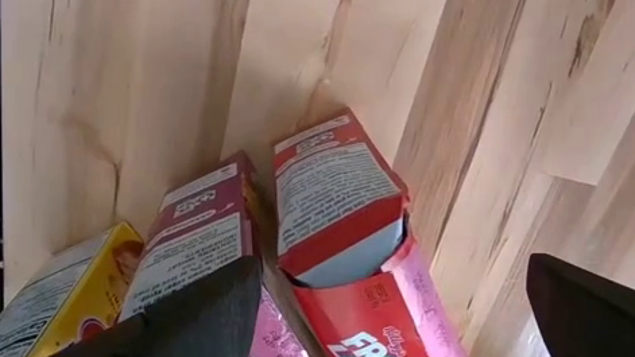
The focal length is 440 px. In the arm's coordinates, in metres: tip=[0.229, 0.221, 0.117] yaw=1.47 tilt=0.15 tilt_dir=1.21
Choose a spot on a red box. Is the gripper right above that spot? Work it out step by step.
Red box: at (356, 278)
Spot straight below the gripper: (398, 262)
Gap right in the picture ≈ -0.011 m
Gap up in the picture ≈ -0.003 m
Picture right, in the arm's axes = (cos(yaw), sin(yaw)) = (cos(1.47), sin(1.47)) = (0.101, 0.995)
Picture up, in the arm's axes = (-sin(yaw), cos(yaw)) = (-0.995, 0.101)
Move = gap right × picture right + gap up × picture up = -0.011 × (0.101, 0.995) + (-0.003) × (-0.995, 0.101) = (0.002, -0.011) m
Goal = tip + move = (0.229, 0.221) + (0.002, -0.011) = (0.231, 0.210) m
Distance to move = √(0.002² + (-0.011)²) = 0.011 m
Lined up (within 0.02 m)? 0.011 < 0.02, so yes
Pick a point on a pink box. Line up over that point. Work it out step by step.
Pink box: at (209, 245)
Spot straight below the gripper: (398, 262)
Gap right in the picture ≈ -0.053 m
Gap up in the picture ≈ -0.008 m (measured parallel to the ground, though from here the point appears above the landing spot)
Picture right, in the arm's axes = (cos(yaw), sin(yaw)) = (cos(1.47), sin(1.47)) = (0.101, 0.995)
Picture up, in the arm's axes = (-sin(yaw), cos(yaw)) = (-0.995, 0.101)
Move = gap right × picture right + gap up × picture up = -0.053 × (0.101, 0.995) + (-0.008) × (-0.995, 0.101) = (0.003, -0.054) m
Goal = tip + move = (0.229, 0.221) + (0.003, -0.054) = (0.232, 0.167) m
Distance to move = √(0.003² + (-0.054)²) = 0.054 m
Lined up to begin with (within 0.02 m)? 0.054 ≥ 0.02, so no
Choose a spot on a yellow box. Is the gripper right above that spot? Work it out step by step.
Yellow box: at (59, 297)
Spot straight below the gripper: (398, 262)
Gap right in the picture ≈ -0.119 m
Gap up in the picture ≈ -0.042 m
Picture right, in the arm's axes = (cos(yaw), sin(yaw)) = (cos(1.47), sin(1.47)) = (0.101, 0.995)
Picture up, in the arm's axes = (-sin(yaw), cos(yaw)) = (-0.995, 0.101)
Move = gap right × picture right + gap up × picture up = -0.119 × (0.101, 0.995) + (-0.042) × (-0.995, 0.101) = (0.030, -0.123) m
Goal = tip + move = (0.229, 0.221) + (0.030, -0.123) = (0.259, 0.098) m
Distance to move = √(0.030² + (-0.123)²) = 0.127 m
Lined up (within 0.02 m)? 0.127 ≥ 0.02, so no
